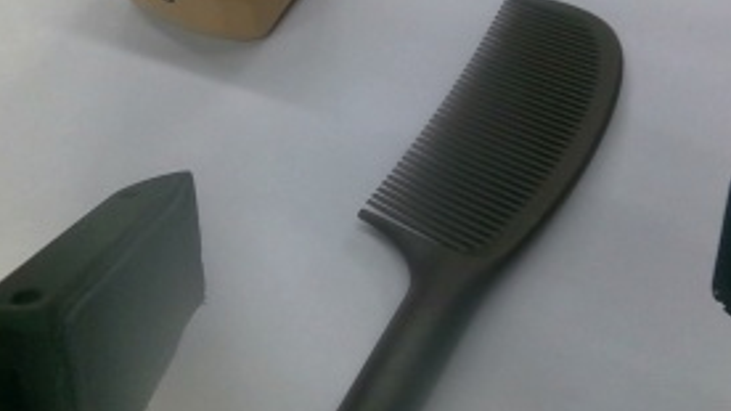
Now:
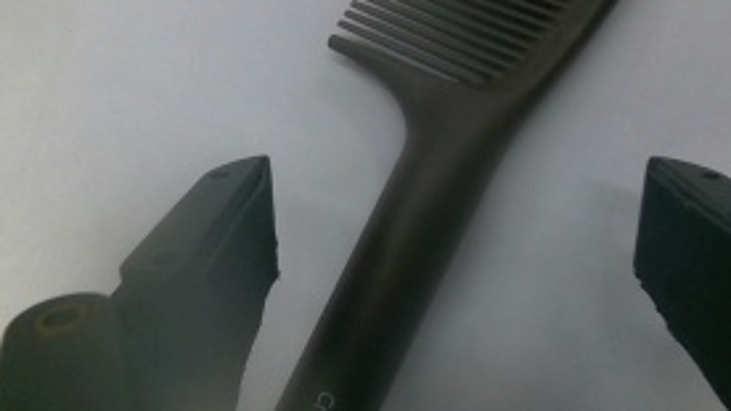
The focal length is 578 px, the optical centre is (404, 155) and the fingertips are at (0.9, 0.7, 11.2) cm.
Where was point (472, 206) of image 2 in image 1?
[454, 344]
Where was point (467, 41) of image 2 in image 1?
[457, 221]
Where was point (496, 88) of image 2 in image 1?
[477, 255]
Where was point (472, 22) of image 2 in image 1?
[462, 207]
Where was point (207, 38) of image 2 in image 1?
[265, 204]
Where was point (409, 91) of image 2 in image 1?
[414, 253]
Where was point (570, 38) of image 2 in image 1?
[532, 222]
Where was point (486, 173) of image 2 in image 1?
[466, 318]
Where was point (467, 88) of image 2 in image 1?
[456, 254]
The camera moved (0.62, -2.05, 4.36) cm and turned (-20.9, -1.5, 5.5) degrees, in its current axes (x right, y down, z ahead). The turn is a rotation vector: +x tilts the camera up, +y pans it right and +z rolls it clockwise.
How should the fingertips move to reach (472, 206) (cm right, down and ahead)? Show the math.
Same point in image 1: (454, 344)
Lens distortion: small
With the camera's turn undone = (454, 344) rotated by (20.9, 1.5, -5.5) degrees = (474, 121)
Shift in y = 121 - 206 = -85 px
Pixels from centre = 121 - 155 = -34 px
Depth = (focal length × move down - pixels from centre × move ahead) / shift = (578 × (-2.05) - (-34) × 4.36) / (-85) = (-1184.9 - (-148.24)) / (-85) = -1036.66 / (-85) = 12.2 cm
Right of the camera = (x - centre x) × depth / focal length = (472 - 404) × 12.2 / 578 = 1.4 cm
Down from the camera = (y - centre y) × depth / focal length = (206 - 155) × 12.2 / 578 = 1.1 cm
Offset = (right, down, depth) - fingertips = (1.4, 1.1, 12.2) - (0.9, 0.7, 11.2) = (0.5, 0.4, 1.0) cm
Between the fingers? maybe
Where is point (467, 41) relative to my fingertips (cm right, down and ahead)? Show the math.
Same point in image 1: (457, 221)
Lens distortion: small
With the camera's turn undone = (457, 221) rotated by (20.9, 1.5, -5.5) degrees = (470, 1)
Shift in y = 1 - 41 = -40 px
Pixels from centre = 1 - 155 = -154 px
Depth = (focal length × move down - pixels from centre × move ahead) / shift = (578 × (-2.05) - (-154) × 4.36) / (-40) = (-1184.9 - (-671.44)) / (-40) = -513.46 / (-40) = 12.8 cm
Right of the camera = (x - centre x) × depth / focal length = (467 - 404) × 12.8 / 578 = 1.4 cm
Down from the camera = (y - centre y) × depth / focal length = (41 - 155) × 12.8 / 578 = -2.5 cm
Offset = (right, down, depth) - fingertips = (1.4, -2.5, 12.8) - (0.9, 0.7, 11.2) = (0.5, -3.2, 1.6) cm
Between the fingers? no
